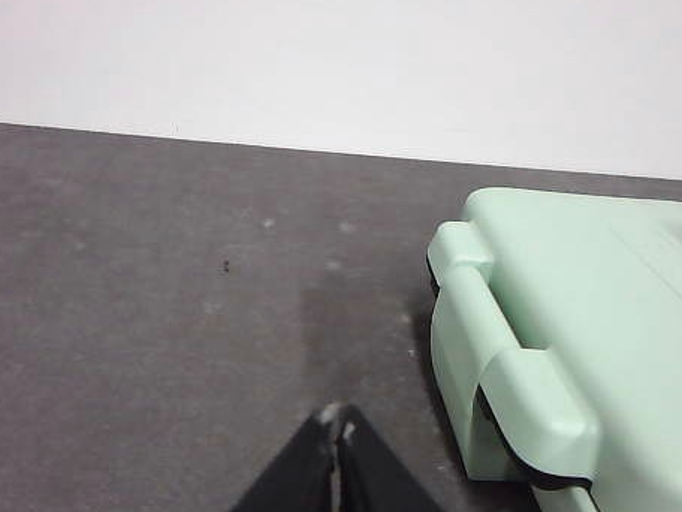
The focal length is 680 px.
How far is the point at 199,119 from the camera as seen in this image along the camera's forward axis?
0.697 meters

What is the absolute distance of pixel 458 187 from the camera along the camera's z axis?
66.5 cm

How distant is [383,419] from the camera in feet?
1.123

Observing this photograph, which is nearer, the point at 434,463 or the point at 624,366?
the point at 624,366

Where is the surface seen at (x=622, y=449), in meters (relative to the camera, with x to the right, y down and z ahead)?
(0.091, 0.063, 0.220)

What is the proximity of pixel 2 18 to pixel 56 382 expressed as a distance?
0.447 metres

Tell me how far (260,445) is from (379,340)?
11.5 centimetres

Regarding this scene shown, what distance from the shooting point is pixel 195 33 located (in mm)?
660

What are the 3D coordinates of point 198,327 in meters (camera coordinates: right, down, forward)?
(-0.084, 0.042, 0.397)

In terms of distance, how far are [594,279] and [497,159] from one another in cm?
45.6

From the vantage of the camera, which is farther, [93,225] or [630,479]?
[93,225]

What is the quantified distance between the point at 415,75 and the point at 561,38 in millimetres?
151

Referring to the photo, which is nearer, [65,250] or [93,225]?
[65,250]

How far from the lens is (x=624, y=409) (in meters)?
0.229

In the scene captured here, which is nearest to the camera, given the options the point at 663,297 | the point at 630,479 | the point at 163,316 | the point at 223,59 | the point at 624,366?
the point at 630,479

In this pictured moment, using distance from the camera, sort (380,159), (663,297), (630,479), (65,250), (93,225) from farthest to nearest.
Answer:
(380,159) > (93,225) > (65,250) > (663,297) > (630,479)

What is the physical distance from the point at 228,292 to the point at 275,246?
3.16 inches

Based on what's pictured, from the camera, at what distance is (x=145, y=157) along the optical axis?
643 mm

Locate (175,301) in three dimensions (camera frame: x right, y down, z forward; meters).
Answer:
(-0.103, 0.028, 0.420)

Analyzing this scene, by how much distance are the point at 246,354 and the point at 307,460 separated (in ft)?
0.945

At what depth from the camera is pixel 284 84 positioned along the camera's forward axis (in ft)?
2.268

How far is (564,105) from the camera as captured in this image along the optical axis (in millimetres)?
728

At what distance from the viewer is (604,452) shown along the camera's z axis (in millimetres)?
226
